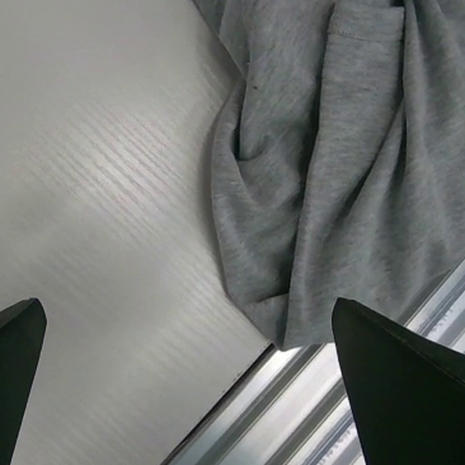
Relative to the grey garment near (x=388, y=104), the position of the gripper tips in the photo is lower.
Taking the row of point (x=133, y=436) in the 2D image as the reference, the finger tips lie above it.
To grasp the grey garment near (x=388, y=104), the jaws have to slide right.
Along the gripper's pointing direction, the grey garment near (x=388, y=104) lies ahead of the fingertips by 0.120 m.
